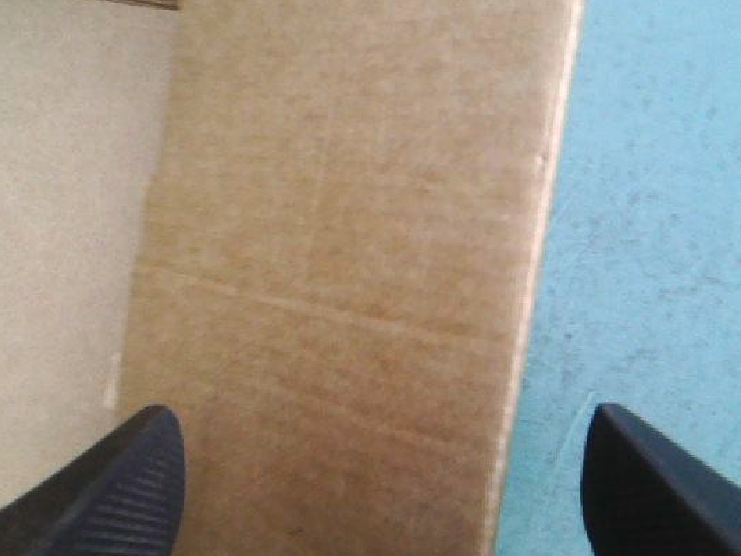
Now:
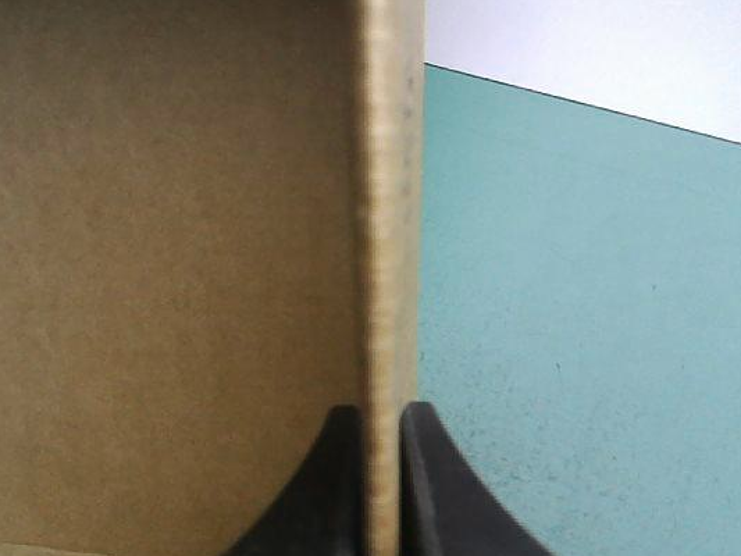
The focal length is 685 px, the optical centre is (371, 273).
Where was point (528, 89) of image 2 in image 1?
out of view
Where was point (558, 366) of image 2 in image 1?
out of view
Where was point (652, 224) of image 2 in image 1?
out of view
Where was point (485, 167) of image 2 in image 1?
out of view
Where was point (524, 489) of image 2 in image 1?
[729, 302]
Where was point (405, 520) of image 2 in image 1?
on the gripper
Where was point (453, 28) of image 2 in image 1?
out of view
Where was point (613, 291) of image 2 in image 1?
out of view
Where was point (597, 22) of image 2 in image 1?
out of view
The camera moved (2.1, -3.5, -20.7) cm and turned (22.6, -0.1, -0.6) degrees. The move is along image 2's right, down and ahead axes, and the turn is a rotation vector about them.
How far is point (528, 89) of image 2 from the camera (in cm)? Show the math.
Same point in image 1: out of view, so can't triangulate
Depth: about 54.9 cm
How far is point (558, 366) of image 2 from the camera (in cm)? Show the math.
Same point in image 1: out of view, so can't triangulate
Depth: about 43.4 cm
